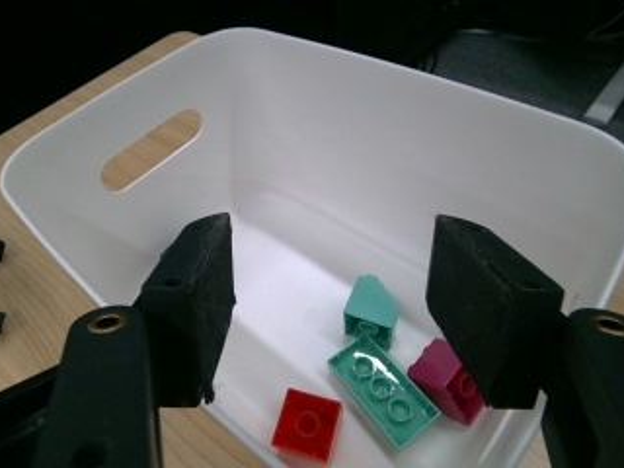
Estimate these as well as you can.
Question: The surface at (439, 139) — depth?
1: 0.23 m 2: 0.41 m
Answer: 1

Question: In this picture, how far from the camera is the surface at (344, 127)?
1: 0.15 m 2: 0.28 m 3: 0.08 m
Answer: 2

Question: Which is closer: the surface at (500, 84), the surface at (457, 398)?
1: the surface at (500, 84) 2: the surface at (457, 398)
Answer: 2

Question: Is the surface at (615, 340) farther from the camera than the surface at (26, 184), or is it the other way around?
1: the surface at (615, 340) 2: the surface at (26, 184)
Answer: 2

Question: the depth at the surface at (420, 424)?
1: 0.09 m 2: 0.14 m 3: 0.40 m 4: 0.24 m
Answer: 4

